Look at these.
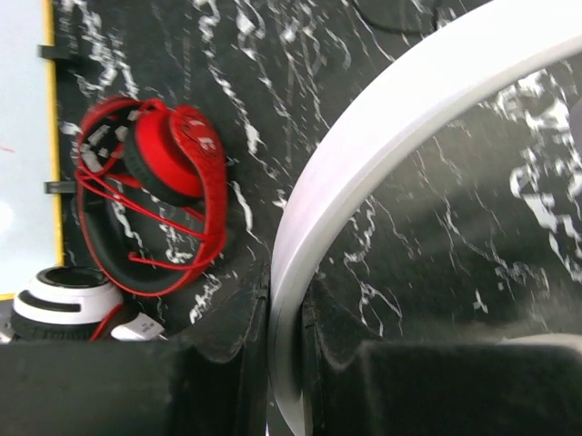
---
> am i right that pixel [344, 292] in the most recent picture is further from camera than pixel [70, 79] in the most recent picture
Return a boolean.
false
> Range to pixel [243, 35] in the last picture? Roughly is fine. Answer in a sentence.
The range from the camera to pixel [243, 35] in the last picture is 0.38 meters.
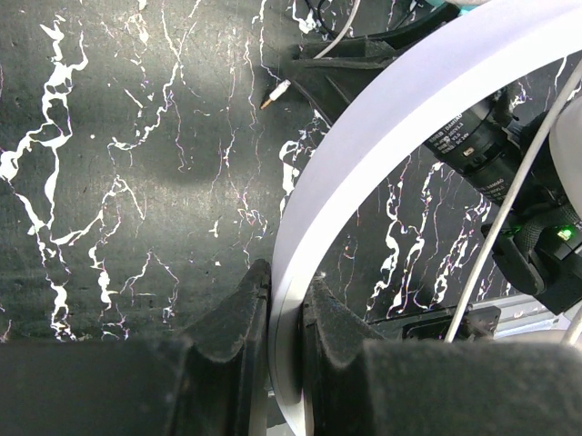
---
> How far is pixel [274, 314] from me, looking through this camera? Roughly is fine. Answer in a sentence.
In this image, the depth of pixel [274, 314] is roughly 0.10 meters.
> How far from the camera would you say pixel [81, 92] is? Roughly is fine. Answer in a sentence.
Along the camera's viewing axis, pixel [81, 92] is 0.28 meters out.
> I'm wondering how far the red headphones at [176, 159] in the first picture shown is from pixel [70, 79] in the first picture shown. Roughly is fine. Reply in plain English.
Straight-line distance, pixel [70, 79] in the first picture shown to the red headphones at [176, 159] in the first picture shown: 0.24 meters.
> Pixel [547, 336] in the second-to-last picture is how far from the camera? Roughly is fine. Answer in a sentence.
Pixel [547, 336] in the second-to-last picture sits 0.29 meters from the camera.
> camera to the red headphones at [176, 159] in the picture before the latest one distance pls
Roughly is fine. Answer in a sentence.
The camera is separated from the red headphones at [176, 159] in the picture before the latest one by 0.32 meters.
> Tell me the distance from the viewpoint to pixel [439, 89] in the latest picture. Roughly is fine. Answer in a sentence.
The scene depth at pixel [439, 89] in the latest picture is 0.08 meters.
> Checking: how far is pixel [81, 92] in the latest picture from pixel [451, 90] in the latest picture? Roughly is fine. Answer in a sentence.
The actual distance between pixel [81, 92] in the latest picture and pixel [451, 90] in the latest picture is close to 0.28 meters.
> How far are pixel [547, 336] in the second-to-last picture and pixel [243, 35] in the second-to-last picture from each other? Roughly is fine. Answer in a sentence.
Pixel [547, 336] in the second-to-last picture and pixel [243, 35] in the second-to-last picture are 0.37 meters apart.
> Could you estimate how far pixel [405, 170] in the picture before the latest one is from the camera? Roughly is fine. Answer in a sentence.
From where the picture was taken, pixel [405, 170] in the picture before the latest one is about 0.33 meters away.
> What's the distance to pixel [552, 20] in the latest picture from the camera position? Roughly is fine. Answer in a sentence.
From the lens, pixel [552, 20] in the latest picture is about 0.07 meters away.
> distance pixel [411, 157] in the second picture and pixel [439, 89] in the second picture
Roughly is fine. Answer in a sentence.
In the real scene, pixel [411, 157] in the second picture and pixel [439, 89] in the second picture are separated by 0.38 meters, point to point.
